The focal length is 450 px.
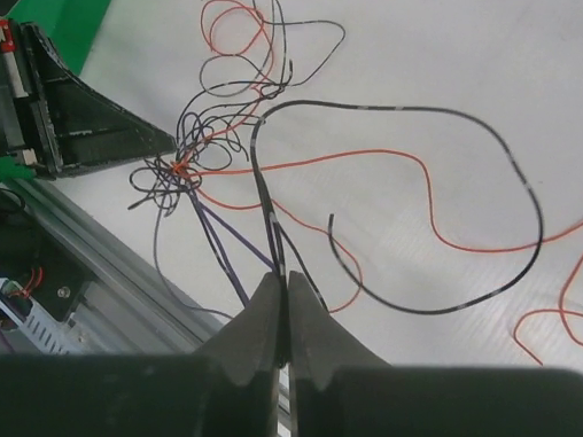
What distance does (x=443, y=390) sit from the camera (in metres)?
0.032

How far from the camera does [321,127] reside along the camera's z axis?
0.427 metres

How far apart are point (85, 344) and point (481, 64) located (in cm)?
48.7

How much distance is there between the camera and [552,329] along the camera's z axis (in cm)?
34.7

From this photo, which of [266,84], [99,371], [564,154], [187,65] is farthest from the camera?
[187,65]

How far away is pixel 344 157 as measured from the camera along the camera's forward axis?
417 mm

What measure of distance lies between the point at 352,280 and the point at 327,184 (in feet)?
0.302

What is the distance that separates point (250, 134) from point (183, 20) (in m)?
0.161

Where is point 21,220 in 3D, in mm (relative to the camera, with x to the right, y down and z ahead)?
(-315, 3, 515)

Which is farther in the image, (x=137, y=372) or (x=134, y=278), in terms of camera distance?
(x=134, y=278)

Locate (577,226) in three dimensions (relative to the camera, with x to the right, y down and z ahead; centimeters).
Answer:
(22.4, 0.6, 35.0)

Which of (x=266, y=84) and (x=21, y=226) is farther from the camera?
(x=21, y=226)

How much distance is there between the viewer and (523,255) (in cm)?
36.0

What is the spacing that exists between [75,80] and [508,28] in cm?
34.9

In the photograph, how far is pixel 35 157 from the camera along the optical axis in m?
0.294

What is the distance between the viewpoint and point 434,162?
0.391 meters

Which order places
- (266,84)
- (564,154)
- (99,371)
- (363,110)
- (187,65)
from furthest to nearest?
(187,65) > (266,84) > (363,110) > (564,154) > (99,371)

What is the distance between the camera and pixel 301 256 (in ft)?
1.379

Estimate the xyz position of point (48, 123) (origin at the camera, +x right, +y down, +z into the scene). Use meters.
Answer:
(-0.163, -0.064, 0.298)

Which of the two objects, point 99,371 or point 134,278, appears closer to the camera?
point 99,371

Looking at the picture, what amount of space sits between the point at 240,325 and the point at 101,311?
44.8 centimetres

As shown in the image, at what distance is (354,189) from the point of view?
41.1 centimetres

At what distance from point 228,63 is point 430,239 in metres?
0.270
